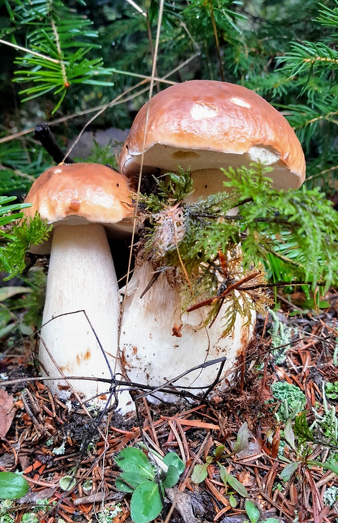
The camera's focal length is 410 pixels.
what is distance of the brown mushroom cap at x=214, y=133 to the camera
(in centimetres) About 20.0 cm.
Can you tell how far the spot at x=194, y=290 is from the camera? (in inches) The camera is 8.4 in from the spot at x=194, y=290.
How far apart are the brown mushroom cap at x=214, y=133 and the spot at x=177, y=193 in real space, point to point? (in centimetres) The distance is about 3.8 cm.
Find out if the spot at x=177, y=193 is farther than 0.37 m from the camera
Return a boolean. false
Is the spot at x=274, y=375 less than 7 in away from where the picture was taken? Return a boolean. false
